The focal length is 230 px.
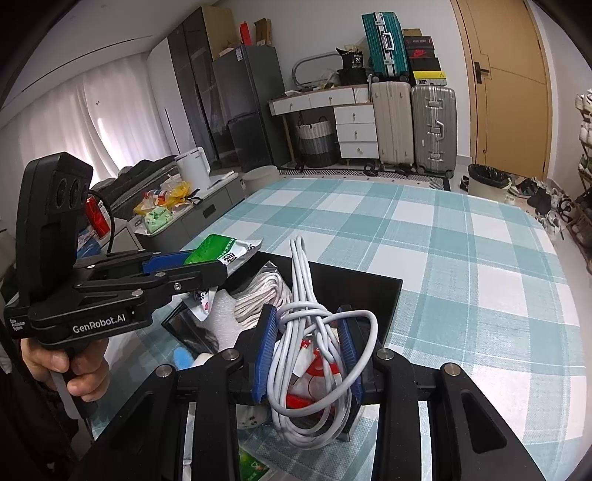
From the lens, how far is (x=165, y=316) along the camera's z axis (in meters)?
0.275

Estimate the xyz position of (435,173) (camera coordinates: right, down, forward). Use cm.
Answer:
(101.5, -65.6, 150.5)

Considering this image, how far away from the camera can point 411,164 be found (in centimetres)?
158.6

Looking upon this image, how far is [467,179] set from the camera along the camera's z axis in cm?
120.2

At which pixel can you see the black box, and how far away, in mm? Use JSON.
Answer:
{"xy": [374, 292], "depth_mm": 179}

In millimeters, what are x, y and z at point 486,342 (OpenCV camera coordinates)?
(182, 87, 165)

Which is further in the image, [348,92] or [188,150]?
[188,150]

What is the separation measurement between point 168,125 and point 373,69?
2.906 meters

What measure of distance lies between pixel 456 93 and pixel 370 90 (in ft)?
2.790

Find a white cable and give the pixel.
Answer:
[315, 355]

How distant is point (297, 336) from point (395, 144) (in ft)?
6.052

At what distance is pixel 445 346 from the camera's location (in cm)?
17.8

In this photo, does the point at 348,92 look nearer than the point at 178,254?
No

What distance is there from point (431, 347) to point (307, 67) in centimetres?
247.2

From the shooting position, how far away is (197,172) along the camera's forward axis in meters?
0.960

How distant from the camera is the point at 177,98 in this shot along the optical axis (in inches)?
83.65

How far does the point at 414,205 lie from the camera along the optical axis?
15.23 inches

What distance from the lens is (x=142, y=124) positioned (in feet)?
7.523

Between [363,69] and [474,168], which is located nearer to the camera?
[474,168]
